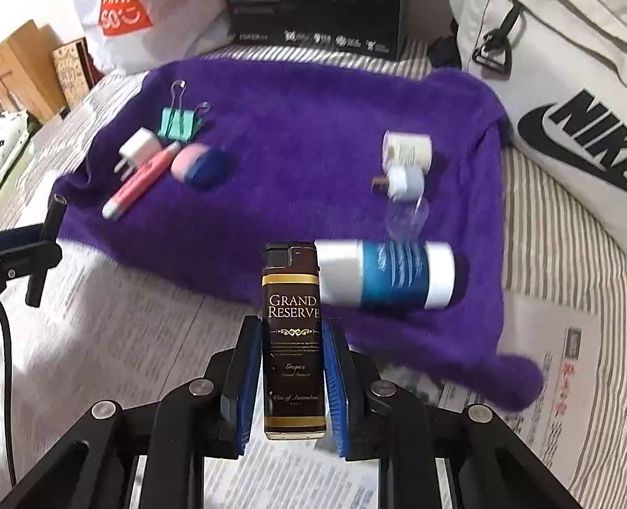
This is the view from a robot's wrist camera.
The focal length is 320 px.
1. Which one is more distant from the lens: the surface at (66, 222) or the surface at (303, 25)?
the surface at (303, 25)
